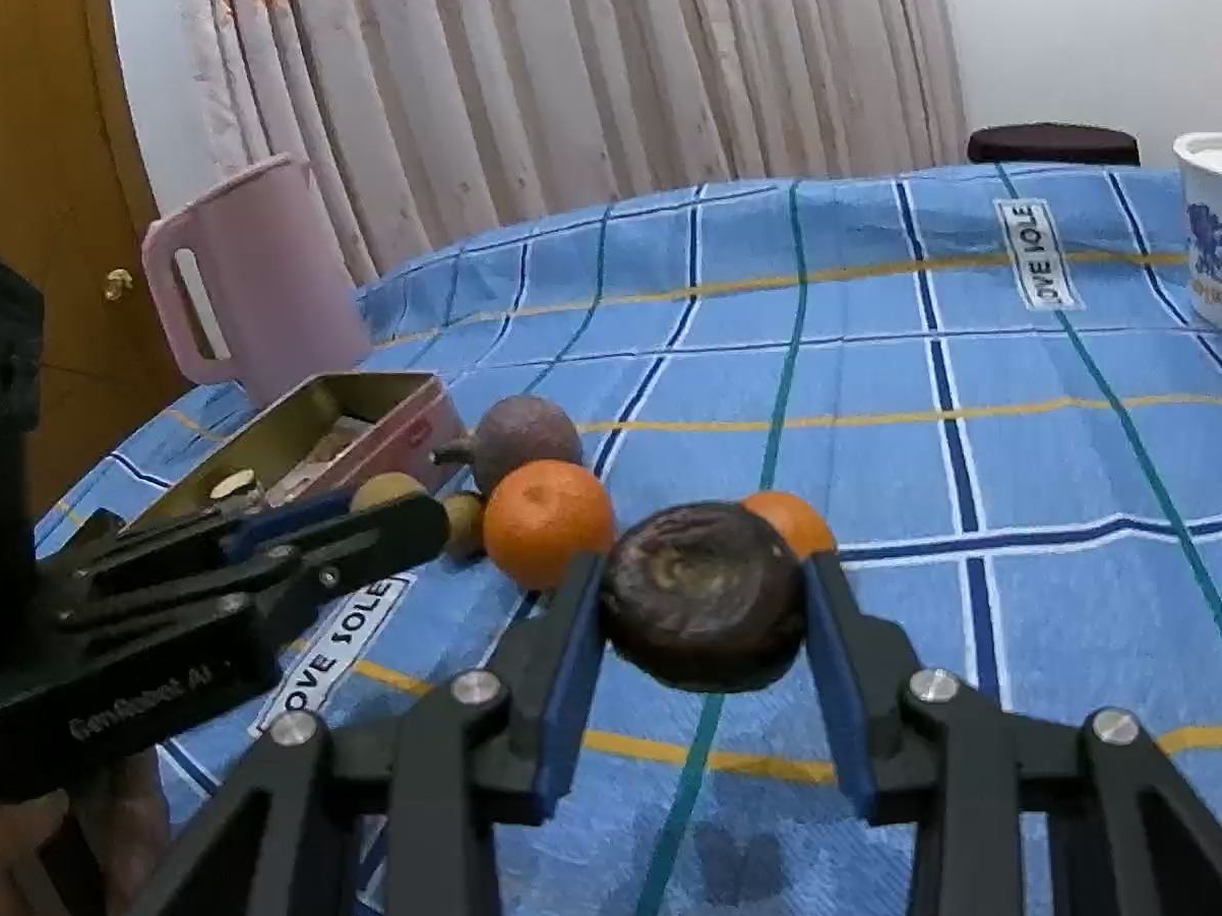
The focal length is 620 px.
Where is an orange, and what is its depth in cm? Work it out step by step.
Location: (551, 513)
Opposite edges: (491, 558), (600, 484)
Apparent size = sqrt((600 - 491)^2 + (558 - 484)^2) = 132 px
True size: about 4.6 cm
Depth = focal length * true size / apparent size = 620 * 4.6 / 132 = 21.6 cm
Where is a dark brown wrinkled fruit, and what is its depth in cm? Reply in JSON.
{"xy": [704, 587], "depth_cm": 10.6}
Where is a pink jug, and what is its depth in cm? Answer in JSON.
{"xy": [262, 242], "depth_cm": 43.0}
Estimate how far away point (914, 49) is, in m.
1.92
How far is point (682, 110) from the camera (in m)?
1.39
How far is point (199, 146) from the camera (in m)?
0.76
